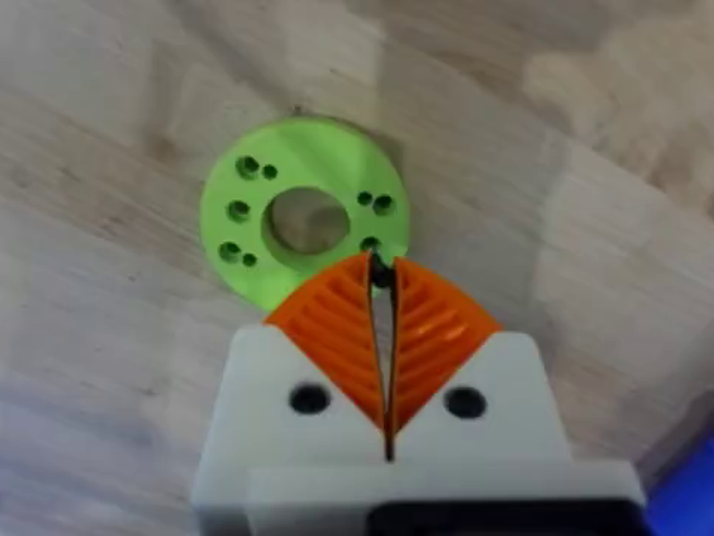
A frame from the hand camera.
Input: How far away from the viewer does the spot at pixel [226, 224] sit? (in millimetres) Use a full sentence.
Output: The estimated depth of the spot at pixel [226, 224] from the camera is 234 millimetres.
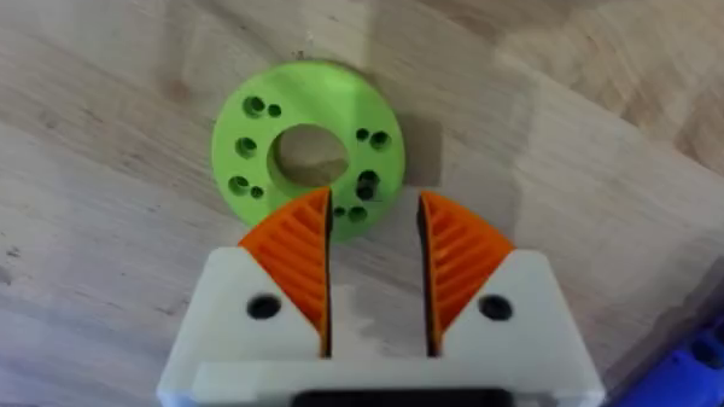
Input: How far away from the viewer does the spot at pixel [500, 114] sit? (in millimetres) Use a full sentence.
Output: The estimated depth of the spot at pixel [500, 114] from the camera is 221 millimetres.
